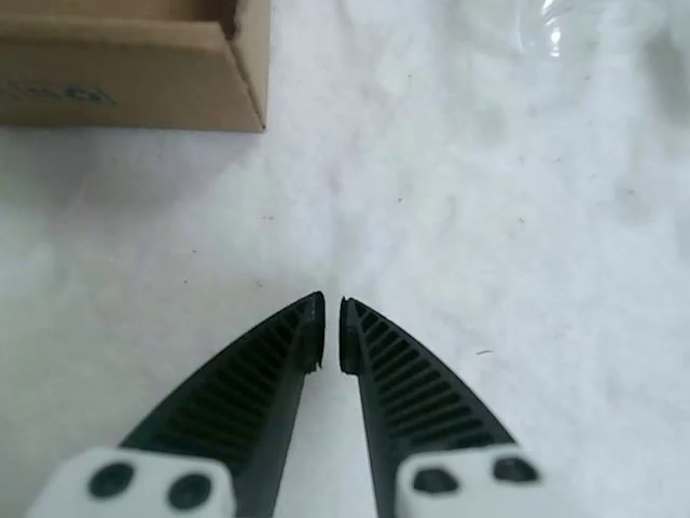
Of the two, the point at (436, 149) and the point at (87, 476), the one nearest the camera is the point at (87, 476).
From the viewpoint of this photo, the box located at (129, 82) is 11 cm away.
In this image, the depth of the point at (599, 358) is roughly 16 cm.
